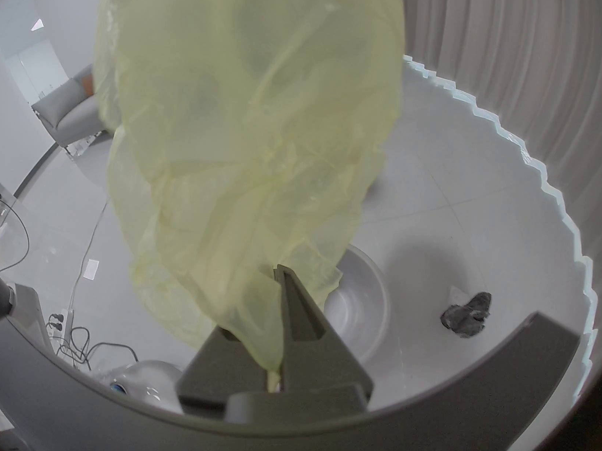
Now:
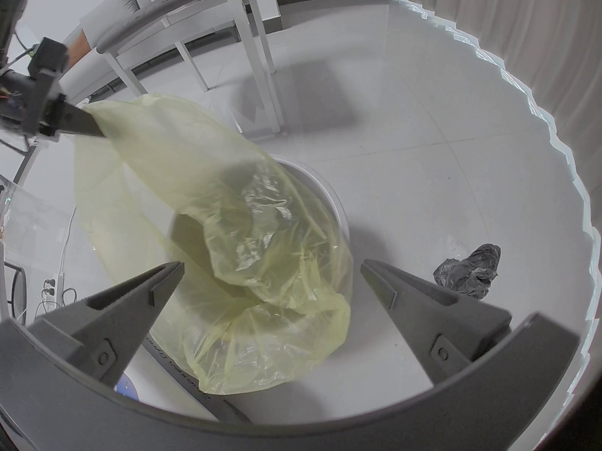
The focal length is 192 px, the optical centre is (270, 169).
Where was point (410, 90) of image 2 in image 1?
[417, 158]
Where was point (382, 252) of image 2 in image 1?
[399, 303]
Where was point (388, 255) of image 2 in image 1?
[403, 306]
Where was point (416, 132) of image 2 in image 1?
[423, 198]
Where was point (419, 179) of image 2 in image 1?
[426, 241]
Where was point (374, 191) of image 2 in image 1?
[390, 253]
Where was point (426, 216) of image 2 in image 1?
[433, 271]
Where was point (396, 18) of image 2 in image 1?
[401, 81]
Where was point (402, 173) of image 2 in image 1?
[413, 236]
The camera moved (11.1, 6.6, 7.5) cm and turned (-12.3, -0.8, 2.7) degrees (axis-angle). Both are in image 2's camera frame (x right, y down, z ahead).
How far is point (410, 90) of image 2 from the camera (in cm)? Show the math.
Match in image 1: (417, 158)
Lens distortion: too large to triangulate
Depth: about 56.8 cm
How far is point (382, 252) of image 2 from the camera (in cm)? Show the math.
Match in image 1: (399, 303)
Lens distortion: too large to triangulate
Depth: about 35.8 cm
